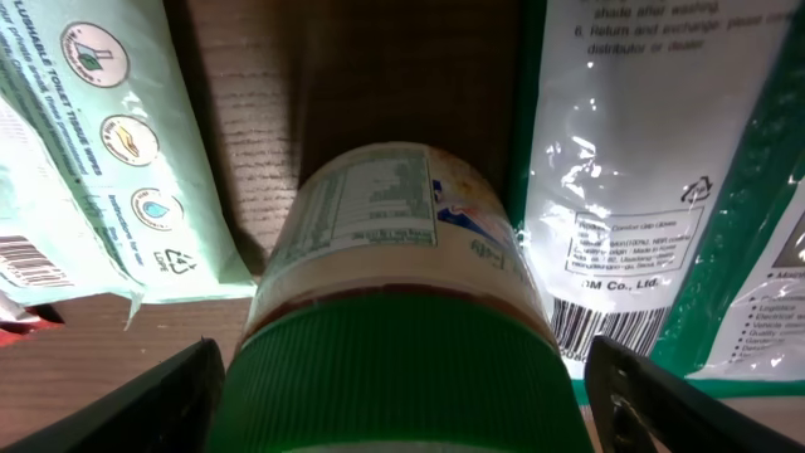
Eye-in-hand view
**Question:** Would pushing the pouch @ (604, 320) toward the gripper mean moving it rightward in the camera's view?
**Answer:** No.

**Question:** If one person said the pouch @ (604, 320) is left of the cap @ (391, 376) and another said the cap @ (391, 376) is left of the pouch @ (604, 320), which claim would be right, the first claim or the second claim?
**Answer:** The second claim.

